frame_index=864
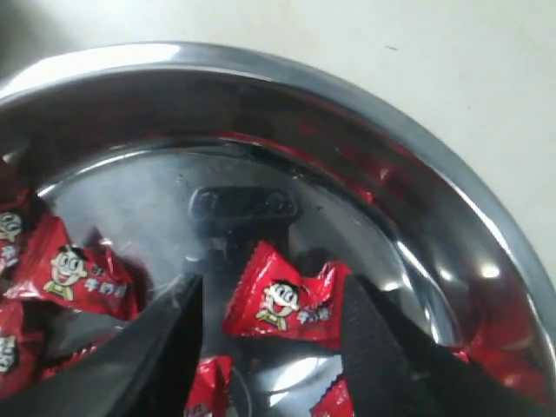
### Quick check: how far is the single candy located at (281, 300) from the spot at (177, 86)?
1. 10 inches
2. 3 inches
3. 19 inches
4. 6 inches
2. 3 inches

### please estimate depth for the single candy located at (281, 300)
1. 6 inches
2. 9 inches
1. 6 inches

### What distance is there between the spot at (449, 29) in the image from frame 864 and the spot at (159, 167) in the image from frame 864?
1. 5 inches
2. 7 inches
1. 5 inches

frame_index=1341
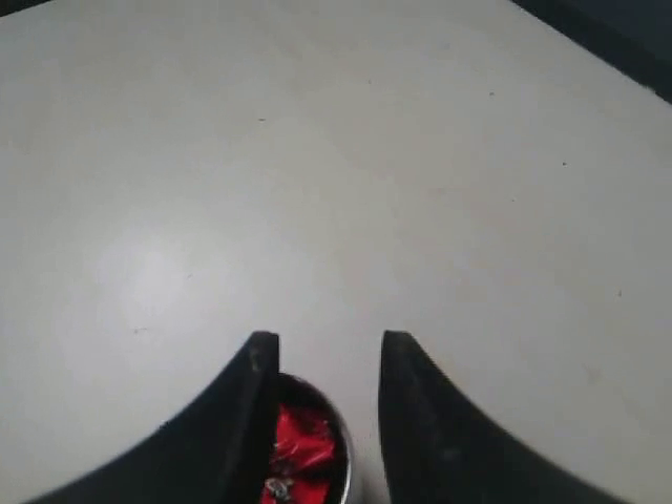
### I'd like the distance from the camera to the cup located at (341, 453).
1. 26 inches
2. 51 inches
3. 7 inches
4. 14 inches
3. 7 inches

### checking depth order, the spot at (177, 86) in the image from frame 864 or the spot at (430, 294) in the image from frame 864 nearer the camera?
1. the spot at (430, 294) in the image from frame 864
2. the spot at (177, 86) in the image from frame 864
2. the spot at (177, 86) in the image from frame 864

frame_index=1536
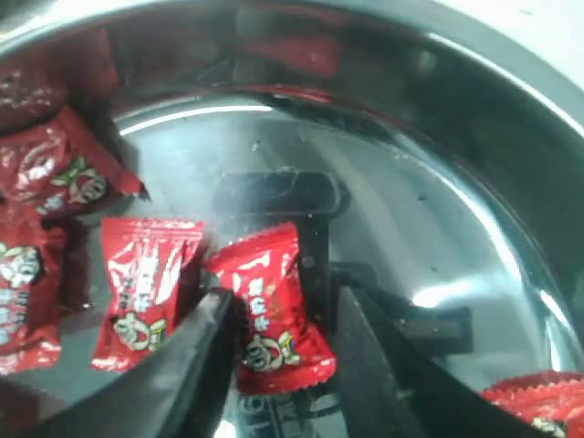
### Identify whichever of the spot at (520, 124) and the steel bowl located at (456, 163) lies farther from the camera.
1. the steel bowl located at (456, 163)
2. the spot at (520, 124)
1. the steel bowl located at (456, 163)

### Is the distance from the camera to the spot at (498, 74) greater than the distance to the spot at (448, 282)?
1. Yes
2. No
2. No

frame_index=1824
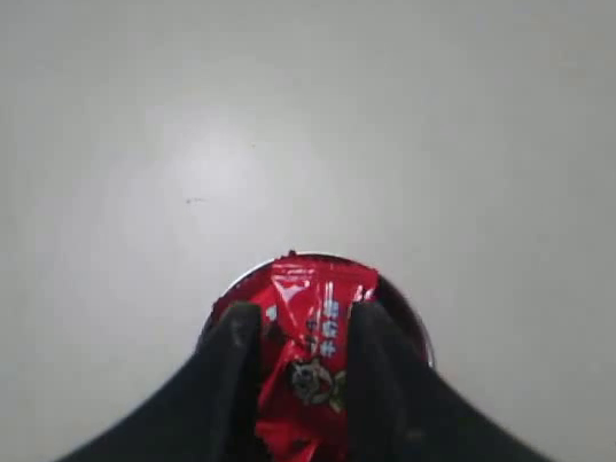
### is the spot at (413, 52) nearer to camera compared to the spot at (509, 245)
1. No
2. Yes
1. No

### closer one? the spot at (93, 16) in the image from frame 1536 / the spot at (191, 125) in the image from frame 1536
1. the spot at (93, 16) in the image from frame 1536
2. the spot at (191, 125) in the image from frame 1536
1. the spot at (93, 16) in the image from frame 1536

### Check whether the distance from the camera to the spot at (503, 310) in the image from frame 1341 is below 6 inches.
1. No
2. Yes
1. No

